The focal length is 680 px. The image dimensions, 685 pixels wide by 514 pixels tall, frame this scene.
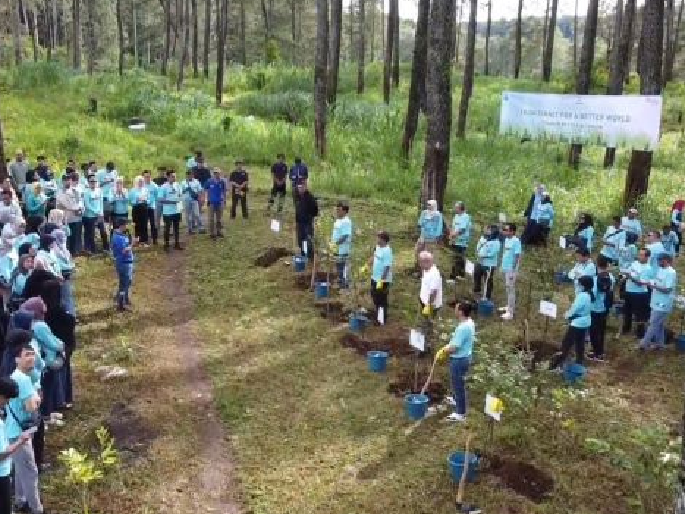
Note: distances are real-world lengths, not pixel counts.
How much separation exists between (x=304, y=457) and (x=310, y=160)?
51.9 ft

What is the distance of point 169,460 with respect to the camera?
7201 mm

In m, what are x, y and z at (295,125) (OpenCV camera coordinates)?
(-1.88, -5.23, 27.17)

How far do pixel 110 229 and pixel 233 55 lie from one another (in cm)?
4761

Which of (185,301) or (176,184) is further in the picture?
(176,184)

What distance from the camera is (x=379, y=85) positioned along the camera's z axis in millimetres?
37112

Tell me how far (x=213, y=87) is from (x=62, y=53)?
2031 cm

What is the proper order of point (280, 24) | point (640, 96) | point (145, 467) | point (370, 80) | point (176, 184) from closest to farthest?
1. point (145, 467)
2. point (176, 184)
3. point (640, 96)
4. point (370, 80)
5. point (280, 24)

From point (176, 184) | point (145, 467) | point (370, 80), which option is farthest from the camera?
point (370, 80)

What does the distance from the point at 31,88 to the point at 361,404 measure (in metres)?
23.5

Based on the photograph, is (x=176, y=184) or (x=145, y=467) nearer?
(x=145, y=467)

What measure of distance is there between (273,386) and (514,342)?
389 cm

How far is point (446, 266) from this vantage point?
13640 mm

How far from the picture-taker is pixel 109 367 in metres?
9.07

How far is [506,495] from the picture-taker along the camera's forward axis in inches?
261

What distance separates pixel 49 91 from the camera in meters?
26.7

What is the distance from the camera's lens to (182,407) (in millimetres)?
8306

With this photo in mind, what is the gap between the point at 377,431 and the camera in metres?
7.84

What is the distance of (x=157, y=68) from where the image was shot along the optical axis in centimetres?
5097

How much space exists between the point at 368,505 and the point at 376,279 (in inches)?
173

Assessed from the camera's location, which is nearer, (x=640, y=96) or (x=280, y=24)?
(x=640, y=96)

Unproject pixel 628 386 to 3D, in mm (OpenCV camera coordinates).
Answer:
(3843, 1750, 9457)

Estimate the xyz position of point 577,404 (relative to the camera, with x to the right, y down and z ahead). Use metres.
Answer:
(2.90, 1.83, 8.65)
